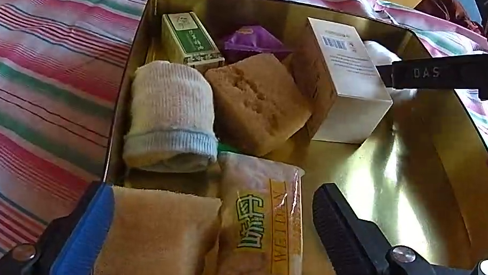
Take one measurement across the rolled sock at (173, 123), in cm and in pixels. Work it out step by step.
True size ≈ 7.1 cm
Edge pixels: (168, 173), (179, 64)
Size in the image = √((179 - 168)² + (173 - 64)²) = 110 px
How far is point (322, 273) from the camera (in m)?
0.17
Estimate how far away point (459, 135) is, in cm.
22.9
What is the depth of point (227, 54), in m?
0.26
